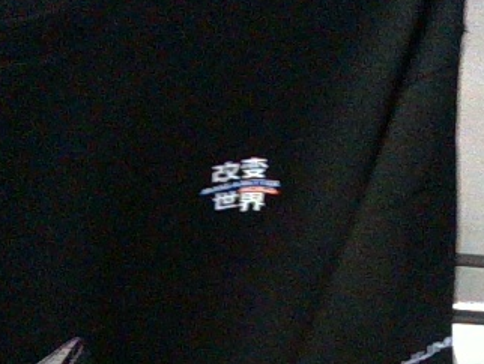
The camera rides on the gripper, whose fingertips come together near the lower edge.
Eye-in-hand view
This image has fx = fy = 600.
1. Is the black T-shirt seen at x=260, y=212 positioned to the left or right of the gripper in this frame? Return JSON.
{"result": "left"}
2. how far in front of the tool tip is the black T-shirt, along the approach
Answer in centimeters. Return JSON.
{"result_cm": 24.9}
